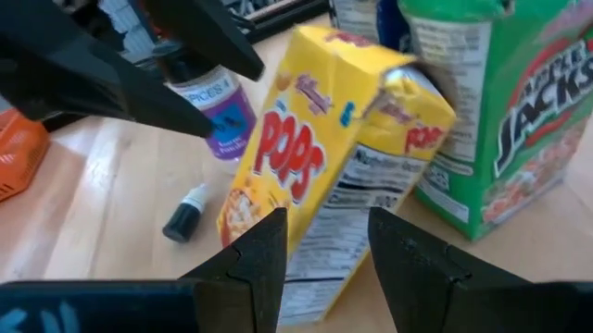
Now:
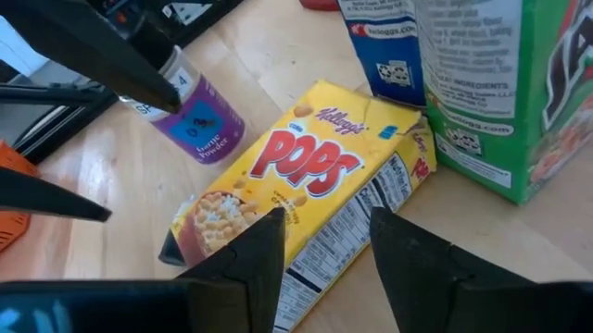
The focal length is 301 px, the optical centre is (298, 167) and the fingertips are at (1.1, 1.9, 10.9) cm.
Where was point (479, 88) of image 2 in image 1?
[451, 134]
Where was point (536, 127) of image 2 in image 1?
[489, 172]
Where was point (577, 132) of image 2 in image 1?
[521, 189]
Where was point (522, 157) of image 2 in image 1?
[477, 196]
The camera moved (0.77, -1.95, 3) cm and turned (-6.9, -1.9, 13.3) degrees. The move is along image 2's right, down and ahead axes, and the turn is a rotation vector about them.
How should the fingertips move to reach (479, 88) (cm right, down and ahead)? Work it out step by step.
In image 1: (451, 134)
Lens distortion: small
With the camera's turn undone = (451, 134) rotated by (6.9, 1.9, -13.3) degrees = (452, 59)
Disparity in y = 59 − 88 = -29 px
Pixels from centre = 59 − 167 = -108 px
Depth = (focal length × move down − pixels from centre × move ahead) ÷ disparity = (301 × (-1.95) − (-108) × 3) ÷ (-29) = (-586.95 − (-324)) ÷ (-29) = -262.95 ÷ (-29) = 9.1 cm
Right of the camera = (x − centre x) × depth ÷ focal length = (479 − 298) × 9.1 ÷ 301 = 5.5 cm
Down from the camera = (y − centre y) × depth ÷ focal length = (88 − 167) × 9.1 ÷ 301 = -2.4 cm
From the fingertips = (right, down, depth) − fingertips = (5.5, -2.4, 9.1) − (1.1, 1.9, 10.9) = (4.4, -4.3, -1.8) cm
Is that point where the fingertips would close? no
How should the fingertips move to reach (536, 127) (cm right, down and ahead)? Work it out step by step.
In image 1: (489, 172)
Lens distortion: small
With the camera's turn undone = (489, 172) rotated by (6.9, 1.9, -13.3) degrees = (498, 89)
Disparity in x = 498 − 536 = -38 px
Pixels from centre = 498 − 298 = 200 px
Depth = (focal length × move right − pixels from centre × move ahead) ÷ disparity = (301 × 0.77 − 200 × 3) ÷ (-38) = (231.77 − 600) ÷ (-38) = -368.23 ÷ (-38) = 9.7 cm
Right of the camera = (x − centre x) × depth ÷ focal length = (536 − 298) × 9.7 ÷ 301 = 7.7 cm
Down from the camera = (y − centre y) × depth ÷ focal length = (127 − 167) × 9.7 ÷ 301 = -1.3 cm
From the fingertips = (right, down, depth) − fingertips = (7.7, -1.3, 9.7) − (1.1, 1.9, 10.9) = (6.6, -3.2, -1.2) cm
Is that point where the fingertips would close? no
